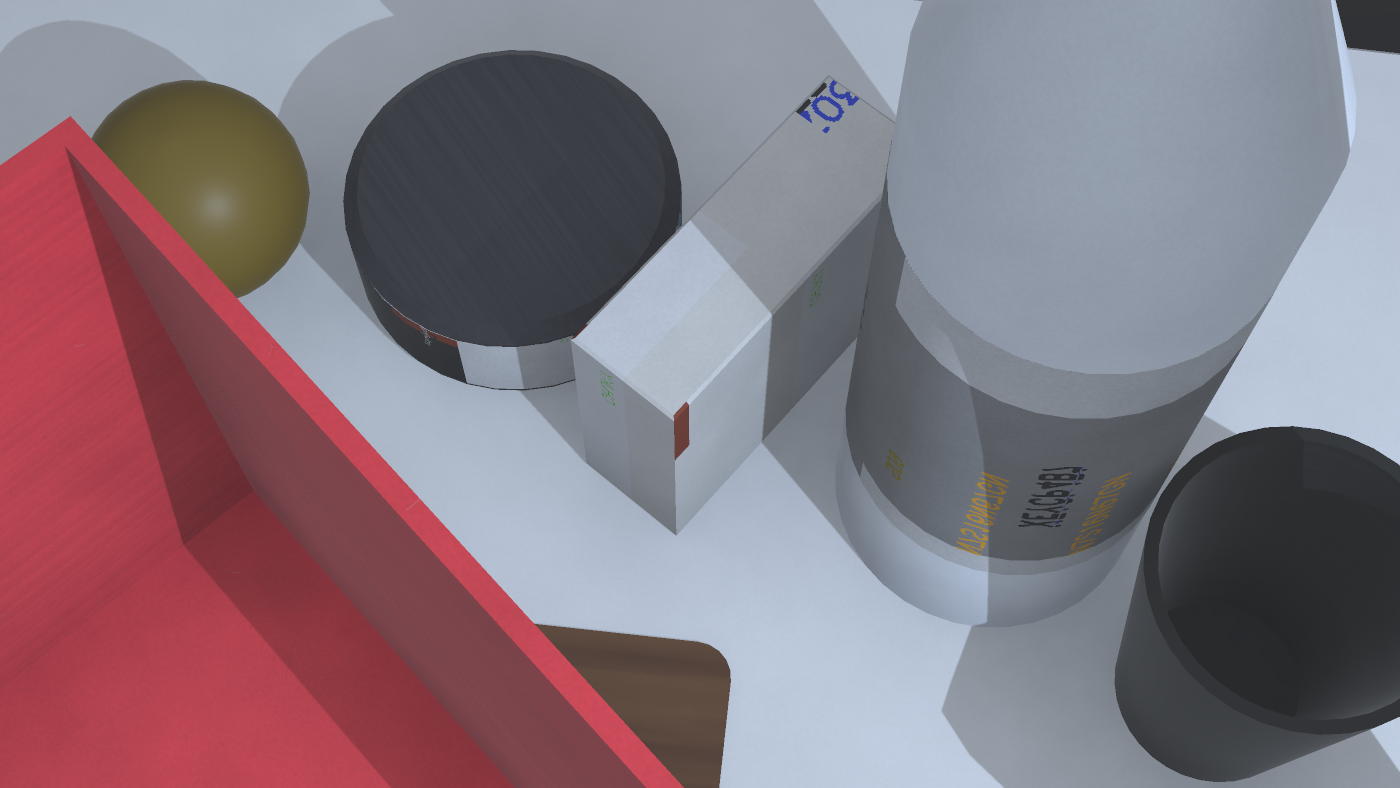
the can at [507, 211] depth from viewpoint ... 0.505 m
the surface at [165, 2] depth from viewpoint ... 0.572 m
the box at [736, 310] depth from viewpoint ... 0.450 m
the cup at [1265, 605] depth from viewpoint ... 0.489 m
